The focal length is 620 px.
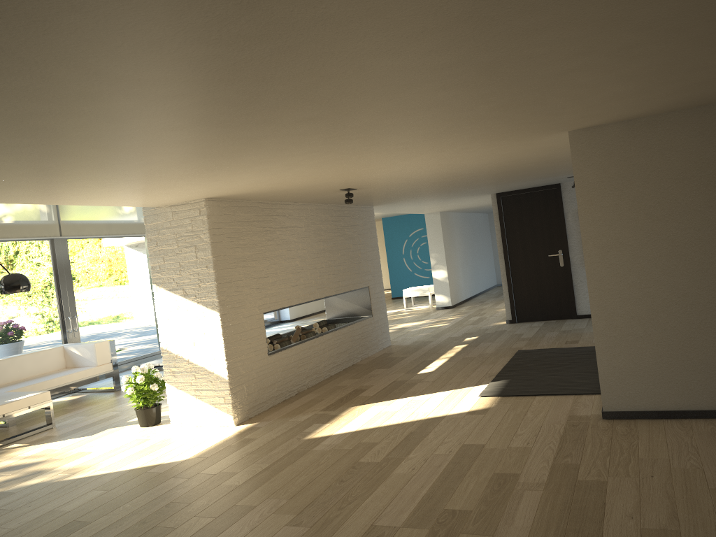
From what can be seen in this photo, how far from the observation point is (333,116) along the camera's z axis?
2832 mm

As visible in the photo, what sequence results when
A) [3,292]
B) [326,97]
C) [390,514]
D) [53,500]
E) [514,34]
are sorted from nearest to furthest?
1. [514,34]
2. [326,97]
3. [390,514]
4. [53,500]
5. [3,292]

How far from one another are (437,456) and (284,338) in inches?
124

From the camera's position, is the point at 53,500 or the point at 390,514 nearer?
the point at 390,514

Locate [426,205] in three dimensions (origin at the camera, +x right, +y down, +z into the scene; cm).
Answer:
(110, -88, 987)

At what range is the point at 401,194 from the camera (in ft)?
24.2

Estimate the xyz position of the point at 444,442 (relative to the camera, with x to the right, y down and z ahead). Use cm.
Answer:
(57, 121, 411)

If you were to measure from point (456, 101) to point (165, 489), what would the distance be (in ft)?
9.66

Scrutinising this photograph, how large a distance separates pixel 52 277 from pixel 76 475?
485cm

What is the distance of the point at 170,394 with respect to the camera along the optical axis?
5519 mm

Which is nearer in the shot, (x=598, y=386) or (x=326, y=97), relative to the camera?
(x=326, y=97)

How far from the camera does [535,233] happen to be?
904 cm

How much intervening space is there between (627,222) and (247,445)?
10.2 ft

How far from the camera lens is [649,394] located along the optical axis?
13.3 ft

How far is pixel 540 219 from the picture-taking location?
8996 millimetres

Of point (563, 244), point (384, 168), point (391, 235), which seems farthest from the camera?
point (391, 235)

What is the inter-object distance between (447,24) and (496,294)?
41.8ft

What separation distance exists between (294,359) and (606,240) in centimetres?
334

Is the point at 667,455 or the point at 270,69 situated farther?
the point at 667,455

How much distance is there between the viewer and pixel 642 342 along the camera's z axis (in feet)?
13.3

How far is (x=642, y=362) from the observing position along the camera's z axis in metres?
4.06

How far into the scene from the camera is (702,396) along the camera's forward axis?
3924 mm

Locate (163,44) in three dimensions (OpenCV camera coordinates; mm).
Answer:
(-534, -593, 1701)
